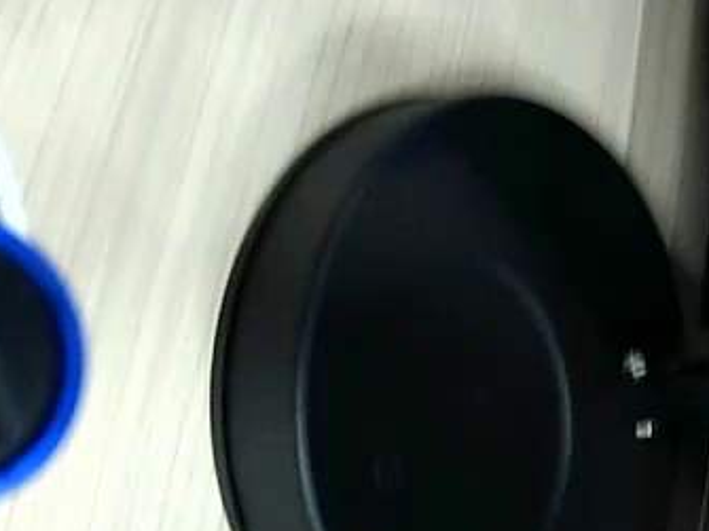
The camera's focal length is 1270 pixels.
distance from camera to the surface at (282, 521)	27 cm
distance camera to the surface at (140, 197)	27 cm
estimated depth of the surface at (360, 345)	30 cm
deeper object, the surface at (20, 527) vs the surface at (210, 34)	the surface at (210, 34)
